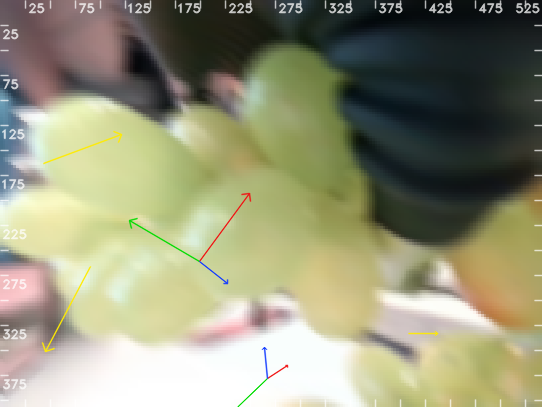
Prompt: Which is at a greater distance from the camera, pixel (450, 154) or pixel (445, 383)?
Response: Pixel (445, 383)

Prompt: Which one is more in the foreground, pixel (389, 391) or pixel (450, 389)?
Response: Pixel (450, 389)

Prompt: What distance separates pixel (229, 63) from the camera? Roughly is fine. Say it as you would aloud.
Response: Sixty-one millimetres

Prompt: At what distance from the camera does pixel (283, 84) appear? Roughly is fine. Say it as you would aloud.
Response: Fifty-one millimetres

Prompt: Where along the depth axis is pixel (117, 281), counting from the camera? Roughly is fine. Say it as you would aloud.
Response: Fifty-two millimetres

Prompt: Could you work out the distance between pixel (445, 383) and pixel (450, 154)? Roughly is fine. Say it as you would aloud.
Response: Sixty-eight millimetres

